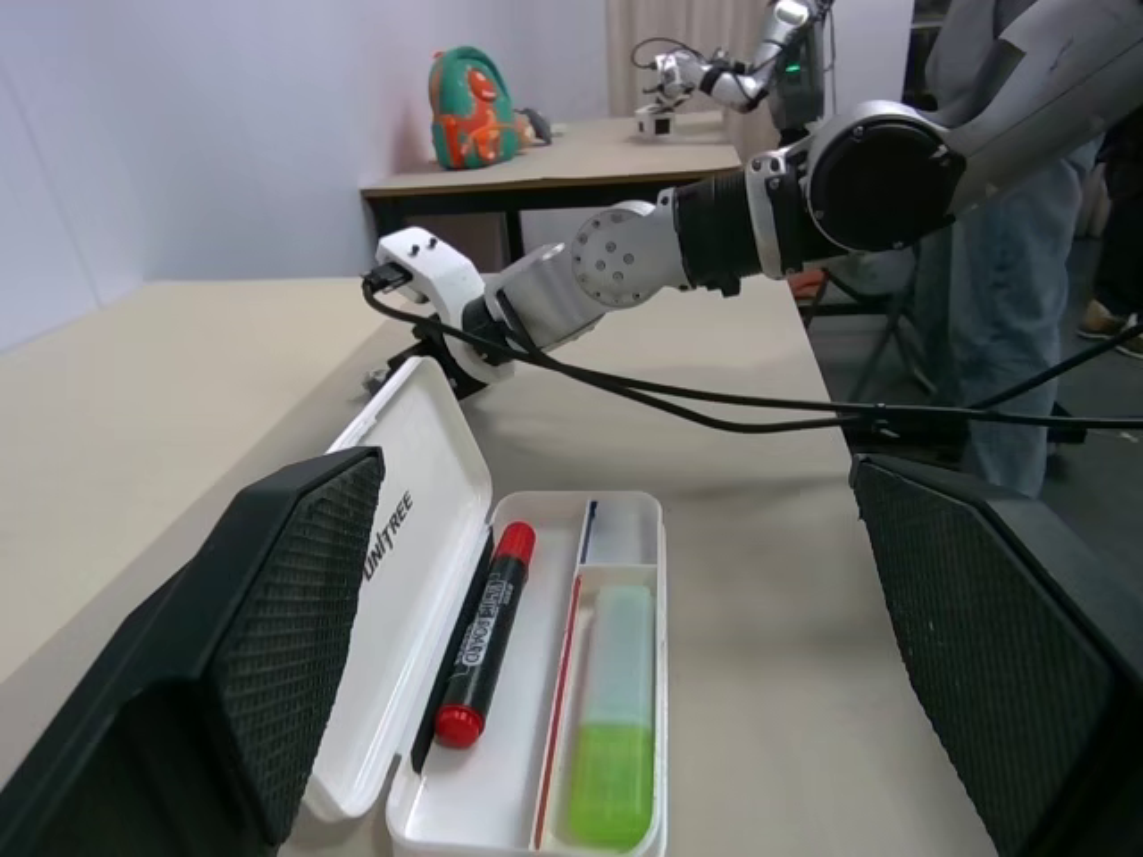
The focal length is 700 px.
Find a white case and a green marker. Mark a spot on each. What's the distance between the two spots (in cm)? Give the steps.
White case: at (474, 802), depth ≈ 23.1 cm
Green marker: at (613, 763), depth ≈ 22.5 cm
Difference in the image plane ≈ 4.8 cm
Depth difference = 23.1 − 22.5 = 0.6 cm
Straight-line distance = √(difference in the image plane² + depth difference²) = √(4.8² + 0.6²) = 4.8 cm
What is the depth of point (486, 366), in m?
0.437
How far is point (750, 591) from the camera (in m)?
0.313
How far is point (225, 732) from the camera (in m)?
0.059
